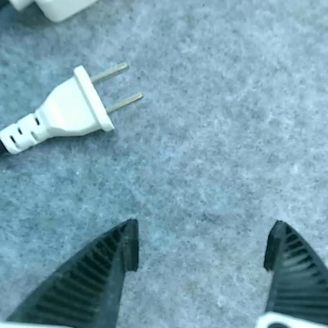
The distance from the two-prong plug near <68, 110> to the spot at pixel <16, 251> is 0.056m.
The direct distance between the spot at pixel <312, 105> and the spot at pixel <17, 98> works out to 0.116m.
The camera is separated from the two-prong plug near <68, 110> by 0.114m.
